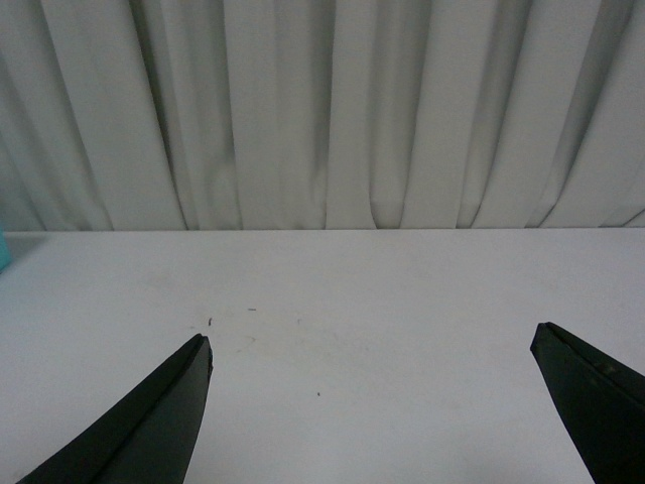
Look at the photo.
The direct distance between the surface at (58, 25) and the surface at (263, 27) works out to 229 mm.
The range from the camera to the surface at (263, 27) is 448 mm.
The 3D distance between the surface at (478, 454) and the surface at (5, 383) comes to 464 mm.
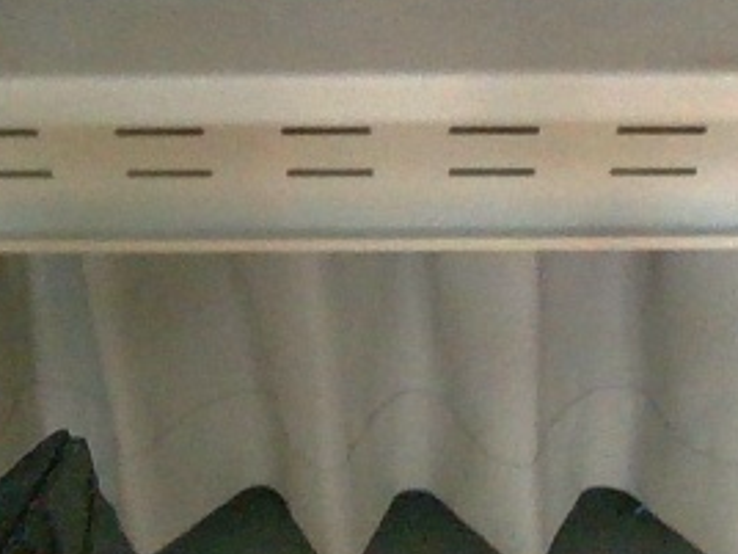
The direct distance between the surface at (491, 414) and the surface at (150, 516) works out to 238 mm.
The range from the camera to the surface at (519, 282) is 693 mm.
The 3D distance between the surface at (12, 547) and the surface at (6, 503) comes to 5 mm.
